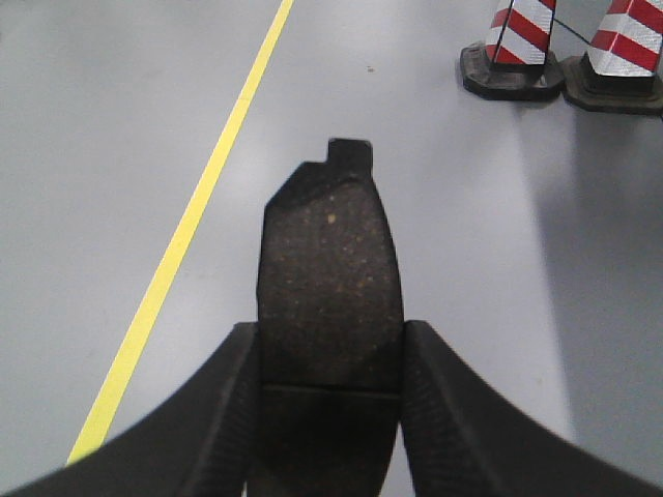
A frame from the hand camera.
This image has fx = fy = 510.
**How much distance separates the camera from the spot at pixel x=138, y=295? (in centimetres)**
133.1

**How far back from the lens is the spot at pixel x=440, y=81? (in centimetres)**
204.0

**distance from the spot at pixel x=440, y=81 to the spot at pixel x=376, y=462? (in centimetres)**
206.4

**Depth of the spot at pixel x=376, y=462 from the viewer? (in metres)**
0.132

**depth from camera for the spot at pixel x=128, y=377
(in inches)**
46.1

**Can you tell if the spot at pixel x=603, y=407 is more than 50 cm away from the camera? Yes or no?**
yes

